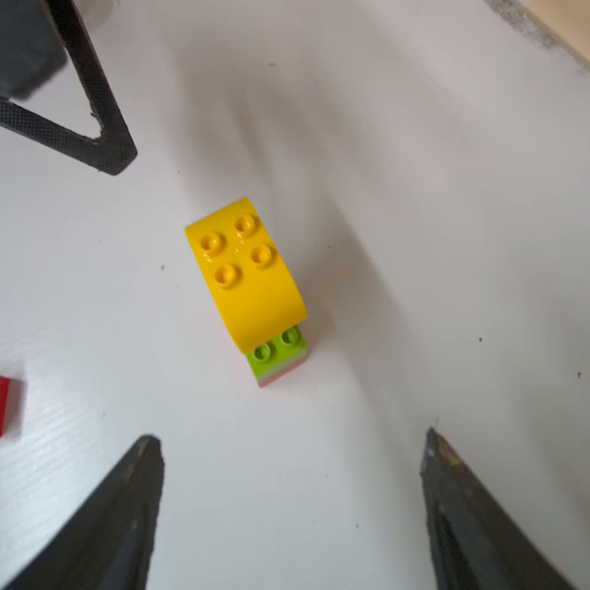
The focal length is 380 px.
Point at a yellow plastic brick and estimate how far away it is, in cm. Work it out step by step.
Location: (242, 266)
Opposite edges: (214, 213), (276, 336)
Size in the image = √((276 − 214)² + (336 − 213)²) = 138 px
Actual size ≈ 5.8 cm
Distance = focal length × actual size / size in the image = 380 × 5.8 / 138 = 16.0 cm
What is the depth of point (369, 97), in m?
0.33
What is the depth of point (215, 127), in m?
0.31
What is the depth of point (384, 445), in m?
0.21
